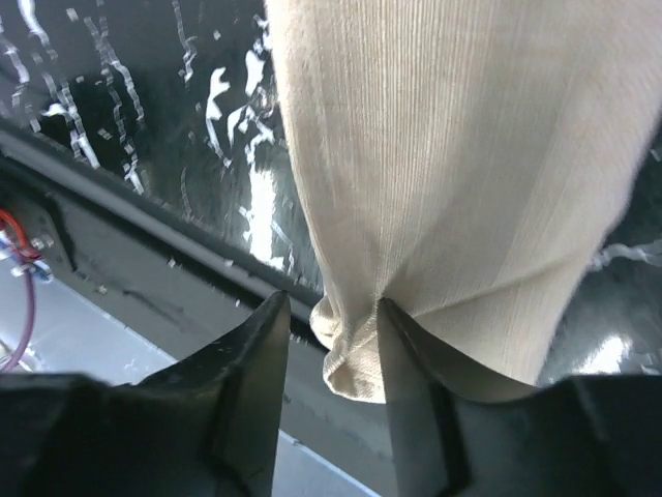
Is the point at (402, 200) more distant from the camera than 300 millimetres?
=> No
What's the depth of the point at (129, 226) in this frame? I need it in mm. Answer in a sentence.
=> The photo places the point at (129, 226) at a depth of 252 millimetres.
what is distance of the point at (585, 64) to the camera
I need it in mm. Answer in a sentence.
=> The point at (585, 64) is at a depth of 93 millimetres.
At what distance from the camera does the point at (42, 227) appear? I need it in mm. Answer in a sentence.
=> The distance between the lens and the point at (42, 227) is 299 millimetres.
